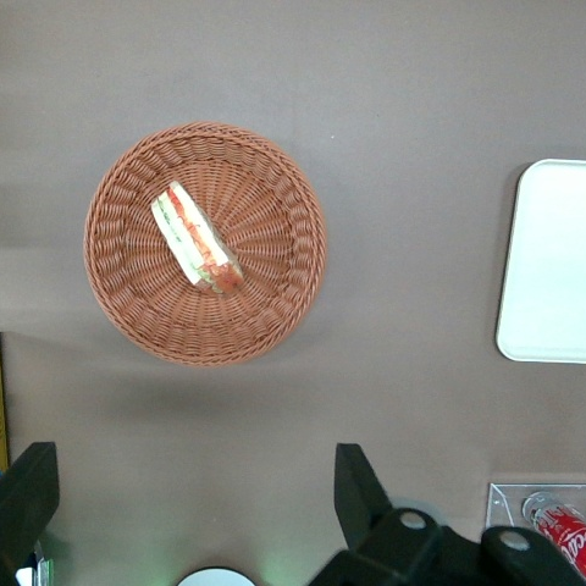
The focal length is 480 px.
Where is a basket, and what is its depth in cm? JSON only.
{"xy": [136, 307], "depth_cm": 61.4}
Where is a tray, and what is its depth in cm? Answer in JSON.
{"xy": [568, 261], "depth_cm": 62.2}
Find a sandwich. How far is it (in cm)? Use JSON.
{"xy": [197, 238], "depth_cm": 51.8}
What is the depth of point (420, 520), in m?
0.102
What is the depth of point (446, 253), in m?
0.624
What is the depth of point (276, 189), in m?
0.589
